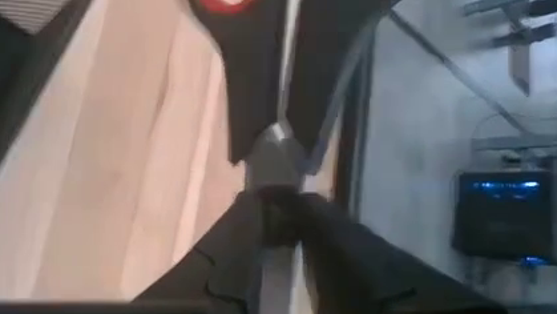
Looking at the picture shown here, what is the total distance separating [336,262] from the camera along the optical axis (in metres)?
0.071

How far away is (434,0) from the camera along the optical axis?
97.86 inches

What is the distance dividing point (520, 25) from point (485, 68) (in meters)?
0.565

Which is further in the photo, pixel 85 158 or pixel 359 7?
pixel 85 158

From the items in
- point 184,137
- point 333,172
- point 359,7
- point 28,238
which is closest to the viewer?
point 359,7

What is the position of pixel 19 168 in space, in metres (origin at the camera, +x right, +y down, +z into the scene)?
(-0.131, 0.006, 0.202)

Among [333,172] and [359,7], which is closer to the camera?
[359,7]

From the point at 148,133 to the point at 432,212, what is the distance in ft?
7.654

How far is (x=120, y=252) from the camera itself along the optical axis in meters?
0.243

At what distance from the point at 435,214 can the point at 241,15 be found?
2.482m

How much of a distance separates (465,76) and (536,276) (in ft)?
4.088

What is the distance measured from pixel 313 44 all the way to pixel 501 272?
10.181ft

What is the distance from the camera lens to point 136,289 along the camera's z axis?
250mm

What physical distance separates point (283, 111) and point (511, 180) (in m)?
2.686

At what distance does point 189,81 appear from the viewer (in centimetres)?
28.2

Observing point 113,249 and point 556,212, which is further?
point 556,212

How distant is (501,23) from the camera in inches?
128.99

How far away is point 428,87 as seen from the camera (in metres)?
2.403

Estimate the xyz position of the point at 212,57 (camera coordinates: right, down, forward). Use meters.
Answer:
(-0.048, -0.070, 0.297)

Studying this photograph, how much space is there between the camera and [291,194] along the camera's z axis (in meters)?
0.094

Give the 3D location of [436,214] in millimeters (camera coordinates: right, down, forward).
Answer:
(838, 308, 2419)

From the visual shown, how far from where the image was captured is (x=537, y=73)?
11.796 feet

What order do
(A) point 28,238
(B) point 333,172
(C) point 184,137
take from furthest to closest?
(B) point 333,172 > (C) point 184,137 > (A) point 28,238
